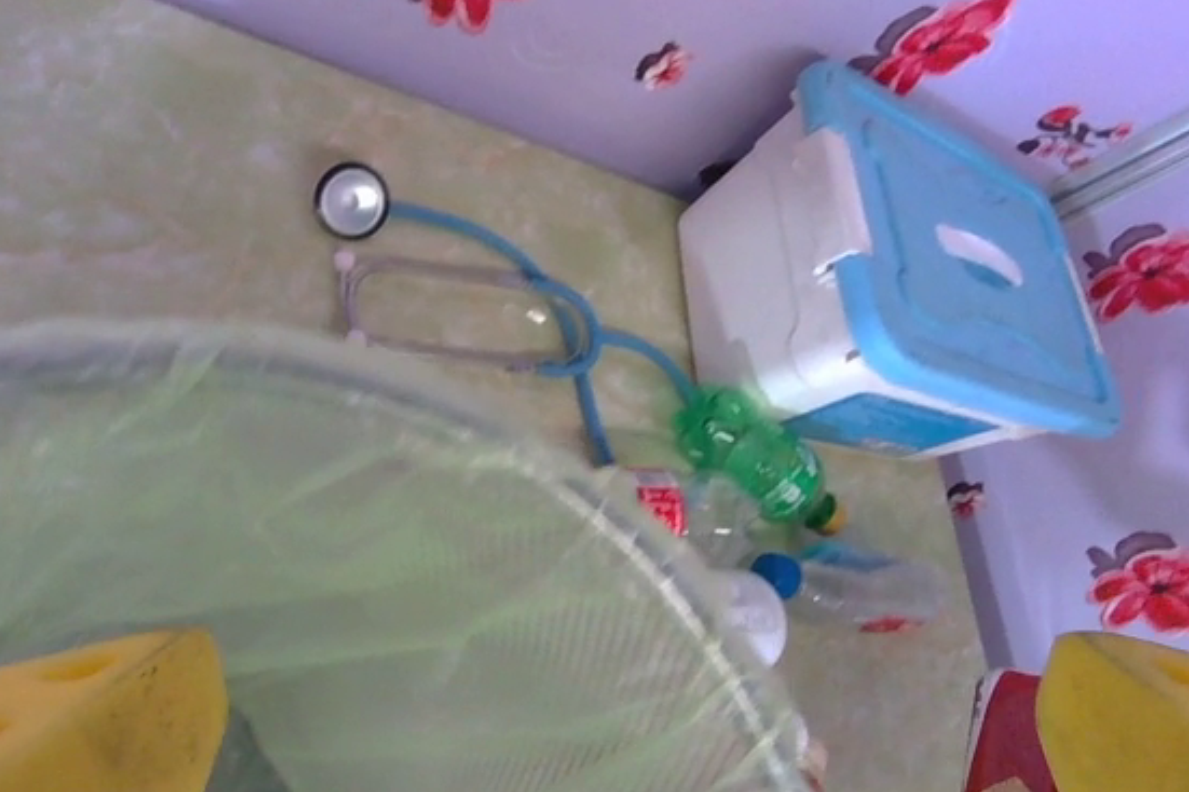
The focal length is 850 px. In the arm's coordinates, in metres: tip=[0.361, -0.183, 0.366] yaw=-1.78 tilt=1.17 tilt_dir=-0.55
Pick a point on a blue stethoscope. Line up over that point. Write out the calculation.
Blue stethoscope: pixel (352, 203)
Going straight down, the gripper lands at: (82, 774)
Error right in the image ≈ 0.045 m
Error up in the image ≈ 0.302 m
Image right, in the arm's axes = (cos(yaw), sin(yaw)) = (cos(-1.78), sin(-1.78)) = (-0.208, -0.978)
Image up, in the arm's axes = (-sin(yaw), cos(yaw)) = (0.978, -0.208)
Move = error right · image right + error up · image up = 0.045 · (-0.208, -0.978) + 0.302 · (0.978, -0.208) = (0.286, -0.107) m
New position = tip + move = (0.361, -0.183) + (0.286, -0.107) = (0.647, -0.290) m
Length of the move = √(0.286² + (-0.107)²) = 0.305 m
Already lined up (within 0.02 m)? 0.305 ≥ 0.02, so no
